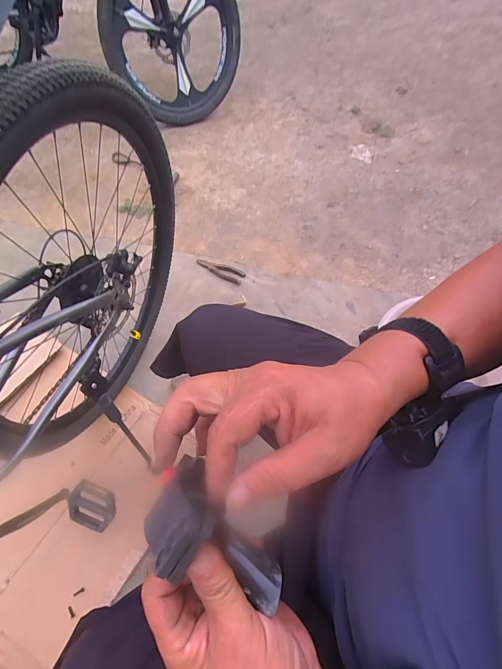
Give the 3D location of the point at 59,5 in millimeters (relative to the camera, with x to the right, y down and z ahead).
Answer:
(-720, -1183, 1366)

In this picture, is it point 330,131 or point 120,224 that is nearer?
point 120,224

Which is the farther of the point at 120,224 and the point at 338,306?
the point at 120,224

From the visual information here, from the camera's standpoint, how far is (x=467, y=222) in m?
1.308

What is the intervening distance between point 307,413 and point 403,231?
48.72 inches

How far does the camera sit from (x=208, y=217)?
123.2cm

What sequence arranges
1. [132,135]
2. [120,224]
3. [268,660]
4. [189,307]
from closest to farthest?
[268,660] < [132,135] < [189,307] < [120,224]

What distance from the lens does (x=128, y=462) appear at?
2.418 ft

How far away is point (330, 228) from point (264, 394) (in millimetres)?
1154

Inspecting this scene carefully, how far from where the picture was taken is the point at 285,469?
0.609 feet

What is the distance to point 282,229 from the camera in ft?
4.067

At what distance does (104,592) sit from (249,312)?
2.043 ft

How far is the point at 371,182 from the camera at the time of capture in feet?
4.563

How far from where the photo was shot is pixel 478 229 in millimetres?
1285

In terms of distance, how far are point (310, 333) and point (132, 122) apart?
444 millimetres

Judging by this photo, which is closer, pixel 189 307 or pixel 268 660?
pixel 268 660

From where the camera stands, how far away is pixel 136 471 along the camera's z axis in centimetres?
73.6

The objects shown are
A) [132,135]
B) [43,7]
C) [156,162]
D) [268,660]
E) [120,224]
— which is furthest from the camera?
[43,7]

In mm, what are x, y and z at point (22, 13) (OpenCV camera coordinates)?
(-832, -1123, 1311)

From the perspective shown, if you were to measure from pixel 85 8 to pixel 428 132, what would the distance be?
6.697ft

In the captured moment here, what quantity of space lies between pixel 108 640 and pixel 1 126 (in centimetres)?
51.1

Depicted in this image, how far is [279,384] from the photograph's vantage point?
200 millimetres

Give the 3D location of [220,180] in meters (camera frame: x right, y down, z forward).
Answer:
(-0.125, -0.538, 1.325)
